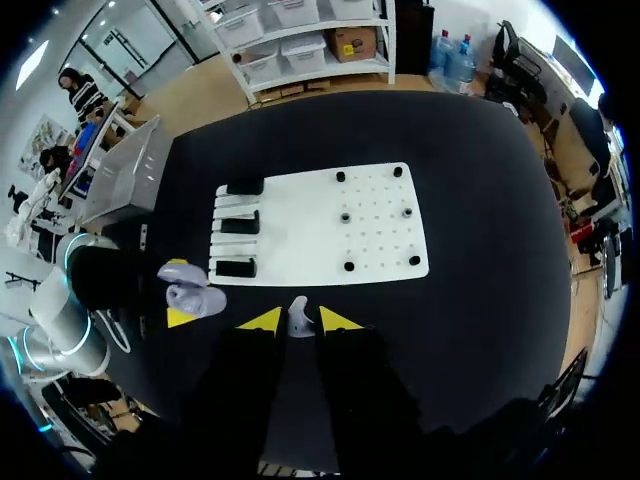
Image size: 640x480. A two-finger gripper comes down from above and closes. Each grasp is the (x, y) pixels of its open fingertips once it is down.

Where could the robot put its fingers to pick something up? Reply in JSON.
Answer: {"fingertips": [[245, 243], [246, 214]]}

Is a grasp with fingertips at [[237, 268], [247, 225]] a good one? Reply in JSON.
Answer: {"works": false, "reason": "finger_hits_object"}

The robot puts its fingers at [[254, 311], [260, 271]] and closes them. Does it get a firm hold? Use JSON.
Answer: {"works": false, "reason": "finger_hits_object"}

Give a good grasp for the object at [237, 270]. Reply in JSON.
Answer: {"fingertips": [[240, 254], [240, 286]]}

